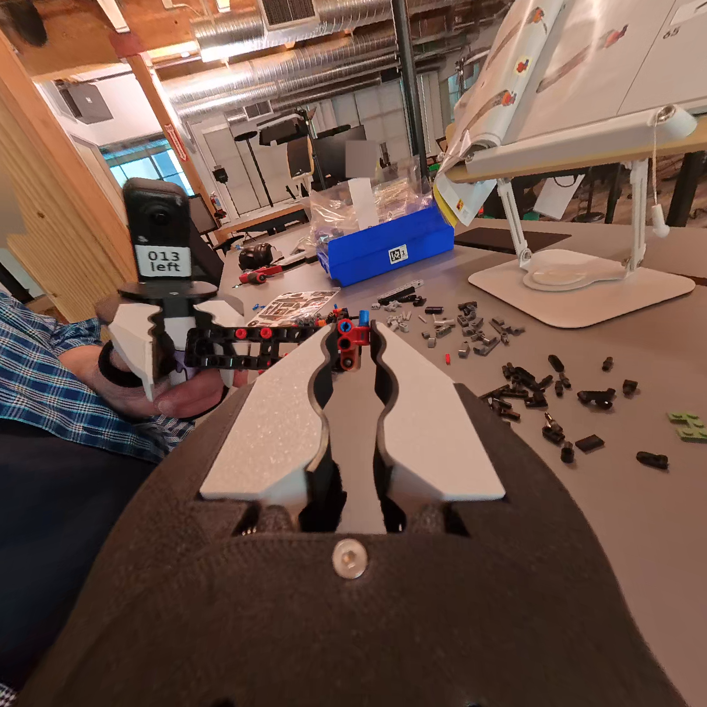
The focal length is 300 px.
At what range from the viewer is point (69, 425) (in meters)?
0.248

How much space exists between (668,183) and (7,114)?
471.8 cm

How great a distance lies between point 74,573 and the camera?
19.7 cm

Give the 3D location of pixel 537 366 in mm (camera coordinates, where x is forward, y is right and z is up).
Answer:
(293, 181, -13)

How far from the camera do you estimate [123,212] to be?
4525 millimetres

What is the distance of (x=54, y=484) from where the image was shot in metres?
0.214

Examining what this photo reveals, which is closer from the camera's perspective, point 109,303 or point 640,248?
point 109,303

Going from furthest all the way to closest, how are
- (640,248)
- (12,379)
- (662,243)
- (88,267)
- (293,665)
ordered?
1. (88,267)
2. (662,243)
3. (640,248)
4. (12,379)
5. (293,665)

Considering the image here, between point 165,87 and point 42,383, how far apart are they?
7071mm

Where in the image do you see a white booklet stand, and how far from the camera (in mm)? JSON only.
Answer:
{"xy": [581, 291], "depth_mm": 377}

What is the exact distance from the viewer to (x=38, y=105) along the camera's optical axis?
60.1cm

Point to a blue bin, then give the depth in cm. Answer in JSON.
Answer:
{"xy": [383, 248], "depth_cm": 62.0}

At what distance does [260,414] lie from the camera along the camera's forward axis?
8.2 cm

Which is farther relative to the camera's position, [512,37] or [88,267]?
[88,267]

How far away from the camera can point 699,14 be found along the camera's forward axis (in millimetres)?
240

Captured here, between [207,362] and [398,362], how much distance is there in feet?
0.376

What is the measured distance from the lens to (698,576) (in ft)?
0.475

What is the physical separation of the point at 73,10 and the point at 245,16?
1.968 metres

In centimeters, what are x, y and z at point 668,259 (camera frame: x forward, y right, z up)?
(39.0, 41.5, 12.3)

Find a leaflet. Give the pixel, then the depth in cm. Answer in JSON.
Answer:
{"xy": [295, 302], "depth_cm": 64.6}
